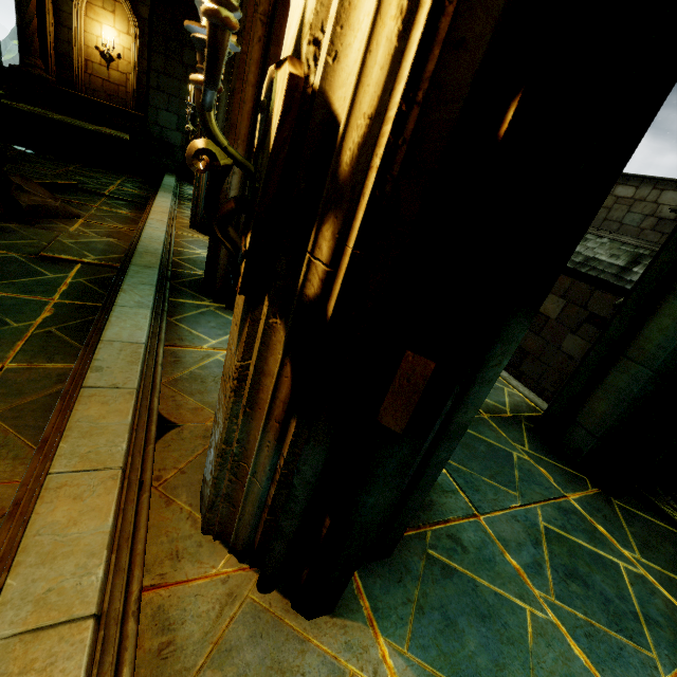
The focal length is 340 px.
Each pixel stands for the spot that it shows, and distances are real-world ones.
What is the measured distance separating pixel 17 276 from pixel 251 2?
3514 mm

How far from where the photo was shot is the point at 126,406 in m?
1.98

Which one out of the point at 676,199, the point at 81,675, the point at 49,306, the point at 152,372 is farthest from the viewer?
the point at 676,199

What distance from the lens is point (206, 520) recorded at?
158cm

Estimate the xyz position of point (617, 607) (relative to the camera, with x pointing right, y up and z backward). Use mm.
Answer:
(1608, -1553, -1953)

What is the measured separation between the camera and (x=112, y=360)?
7.54 feet

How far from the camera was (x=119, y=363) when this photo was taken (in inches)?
90.0

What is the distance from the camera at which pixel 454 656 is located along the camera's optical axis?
1492 millimetres

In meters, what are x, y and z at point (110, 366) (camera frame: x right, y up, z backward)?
(-1.51, -0.19, -2.24)

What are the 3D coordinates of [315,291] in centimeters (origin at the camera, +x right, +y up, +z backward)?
(-7, 14, -100)

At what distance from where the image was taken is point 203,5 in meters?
0.65

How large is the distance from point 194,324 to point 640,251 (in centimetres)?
1386

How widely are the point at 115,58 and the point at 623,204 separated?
65.6 feet

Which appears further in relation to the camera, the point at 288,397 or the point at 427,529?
the point at 427,529

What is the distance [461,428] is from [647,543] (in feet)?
7.83

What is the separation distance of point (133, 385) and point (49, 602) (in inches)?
47.6

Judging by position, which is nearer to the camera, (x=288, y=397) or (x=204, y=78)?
(x=204, y=78)

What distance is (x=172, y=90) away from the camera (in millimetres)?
9953

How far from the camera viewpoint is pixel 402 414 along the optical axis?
0.98 metres

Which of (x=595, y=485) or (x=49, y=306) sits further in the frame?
(x=49, y=306)

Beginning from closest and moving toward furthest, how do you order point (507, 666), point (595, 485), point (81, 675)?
point (81, 675)
point (507, 666)
point (595, 485)

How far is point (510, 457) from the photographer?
2.93 m

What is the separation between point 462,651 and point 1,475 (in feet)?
8.12
